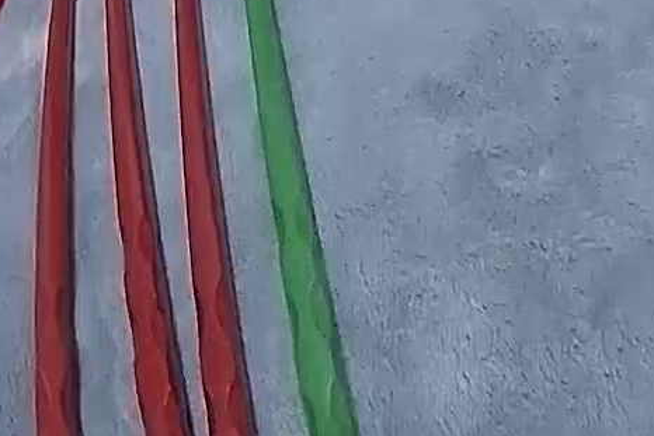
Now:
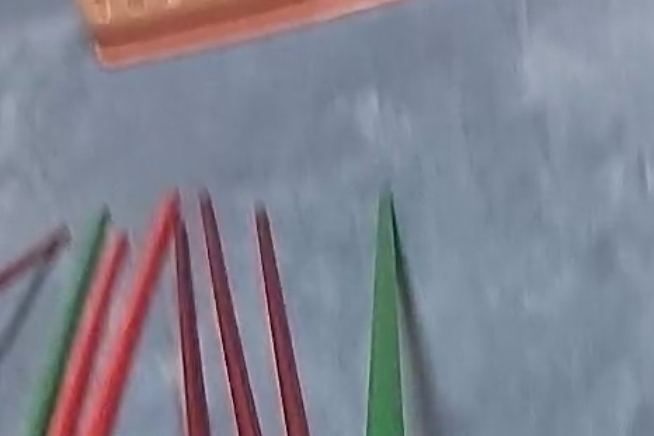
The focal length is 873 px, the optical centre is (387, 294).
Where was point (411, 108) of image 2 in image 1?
out of view
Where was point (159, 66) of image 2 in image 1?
out of view
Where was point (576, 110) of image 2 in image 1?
out of view
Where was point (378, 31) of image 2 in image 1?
out of view
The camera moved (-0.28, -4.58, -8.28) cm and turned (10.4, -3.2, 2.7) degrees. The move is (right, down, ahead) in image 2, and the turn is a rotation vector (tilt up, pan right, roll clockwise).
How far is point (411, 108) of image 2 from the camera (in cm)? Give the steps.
Same point in image 1: out of view, so can't triangulate
Depth by eye ≈ 33.8 cm
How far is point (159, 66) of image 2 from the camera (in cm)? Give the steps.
Same point in image 1: out of view, so can't triangulate
Depth by eye ≈ 40.4 cm
